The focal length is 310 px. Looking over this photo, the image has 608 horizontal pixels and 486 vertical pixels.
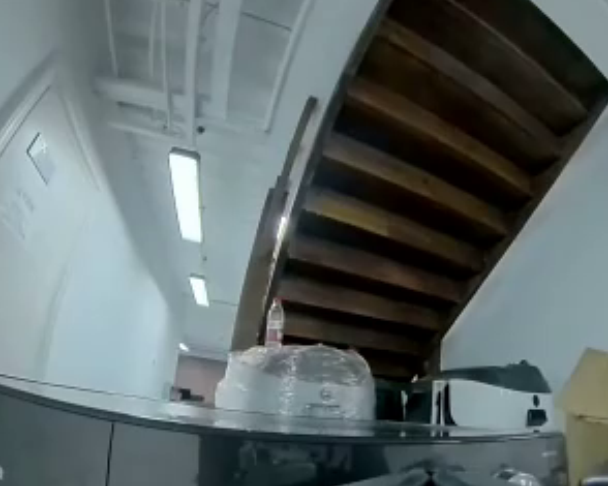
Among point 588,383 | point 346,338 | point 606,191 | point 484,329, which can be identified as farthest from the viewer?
point 346,338

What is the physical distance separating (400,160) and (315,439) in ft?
4.983

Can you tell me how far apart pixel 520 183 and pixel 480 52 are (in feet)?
2.315

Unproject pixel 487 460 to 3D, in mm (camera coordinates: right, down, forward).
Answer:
(130, 166, 170)

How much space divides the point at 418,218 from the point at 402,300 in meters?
0.597

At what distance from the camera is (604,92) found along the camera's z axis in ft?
3.657

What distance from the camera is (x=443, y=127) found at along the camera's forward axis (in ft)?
4.577

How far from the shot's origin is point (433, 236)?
1.664 m

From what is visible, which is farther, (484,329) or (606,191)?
(484,329)

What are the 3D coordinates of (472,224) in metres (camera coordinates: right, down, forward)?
(0.913, -0.139, 1.584)

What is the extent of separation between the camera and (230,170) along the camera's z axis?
255.9 centimetres

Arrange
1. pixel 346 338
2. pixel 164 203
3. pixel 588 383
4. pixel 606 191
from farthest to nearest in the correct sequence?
1. pixel 164 203
2. pixel 346 338
3. pixel 606 191
4. pixel 588 383

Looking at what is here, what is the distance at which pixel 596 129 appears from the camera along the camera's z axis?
124.8cm

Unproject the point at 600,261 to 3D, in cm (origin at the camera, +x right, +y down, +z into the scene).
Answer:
(133.9, 1.1, 101.9)

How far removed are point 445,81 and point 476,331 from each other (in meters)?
1.443

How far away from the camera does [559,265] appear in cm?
124.1

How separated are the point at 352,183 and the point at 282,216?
652 mm

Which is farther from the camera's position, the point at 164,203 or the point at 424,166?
the point at 164,203

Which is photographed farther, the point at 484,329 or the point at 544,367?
the point at 484,329

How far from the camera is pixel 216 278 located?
4.202m

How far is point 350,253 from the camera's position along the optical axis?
174.7 cm

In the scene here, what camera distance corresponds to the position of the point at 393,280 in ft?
5.731

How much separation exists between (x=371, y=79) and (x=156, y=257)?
3.015 meters
